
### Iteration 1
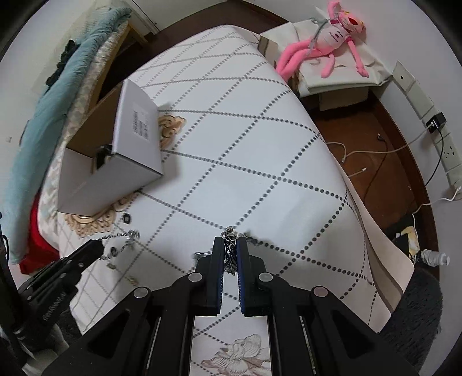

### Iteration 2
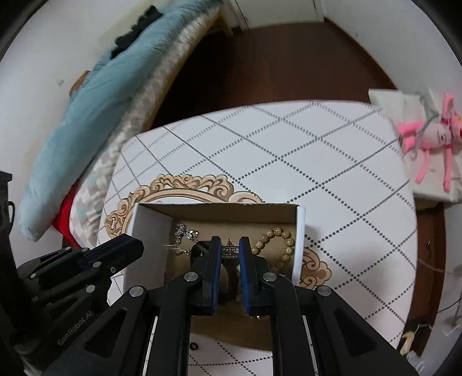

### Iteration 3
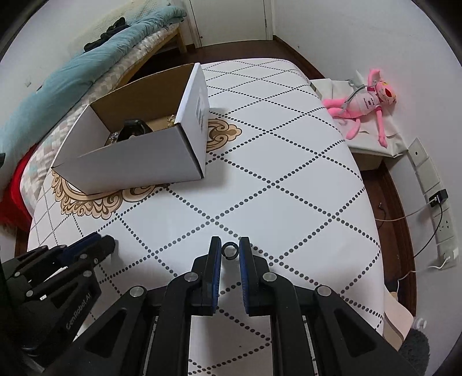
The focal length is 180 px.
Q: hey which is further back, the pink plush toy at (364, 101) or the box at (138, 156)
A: pink plush toy
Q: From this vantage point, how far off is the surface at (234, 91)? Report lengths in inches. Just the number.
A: 9.3
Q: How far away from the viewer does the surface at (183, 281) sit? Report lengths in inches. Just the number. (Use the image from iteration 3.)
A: 2.8
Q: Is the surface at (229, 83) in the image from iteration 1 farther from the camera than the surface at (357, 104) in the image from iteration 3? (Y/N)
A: N
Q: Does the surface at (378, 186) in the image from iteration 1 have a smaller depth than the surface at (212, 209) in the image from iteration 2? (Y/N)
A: N
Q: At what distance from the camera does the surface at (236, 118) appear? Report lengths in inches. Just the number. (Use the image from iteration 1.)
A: 7.0
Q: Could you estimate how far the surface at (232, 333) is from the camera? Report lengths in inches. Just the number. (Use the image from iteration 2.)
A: 5.1
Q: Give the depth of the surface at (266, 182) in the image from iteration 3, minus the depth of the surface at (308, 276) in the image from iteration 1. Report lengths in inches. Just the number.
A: 1.3
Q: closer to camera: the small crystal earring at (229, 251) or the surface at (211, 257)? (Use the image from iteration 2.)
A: surface at (211, 257)
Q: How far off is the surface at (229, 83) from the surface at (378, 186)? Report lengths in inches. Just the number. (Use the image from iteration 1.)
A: 23.9
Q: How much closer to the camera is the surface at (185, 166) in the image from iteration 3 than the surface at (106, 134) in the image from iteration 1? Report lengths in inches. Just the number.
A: 3.0
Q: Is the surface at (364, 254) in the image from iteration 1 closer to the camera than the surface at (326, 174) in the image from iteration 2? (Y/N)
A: Y
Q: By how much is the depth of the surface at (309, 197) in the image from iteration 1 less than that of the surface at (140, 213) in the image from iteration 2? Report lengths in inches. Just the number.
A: 2.1
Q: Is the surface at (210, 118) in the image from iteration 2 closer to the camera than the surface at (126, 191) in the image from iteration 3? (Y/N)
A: N
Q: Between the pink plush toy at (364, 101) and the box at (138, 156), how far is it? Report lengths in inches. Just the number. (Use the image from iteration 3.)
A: 28.8
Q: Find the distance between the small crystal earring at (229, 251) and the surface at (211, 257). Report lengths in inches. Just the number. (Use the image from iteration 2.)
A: 1.3
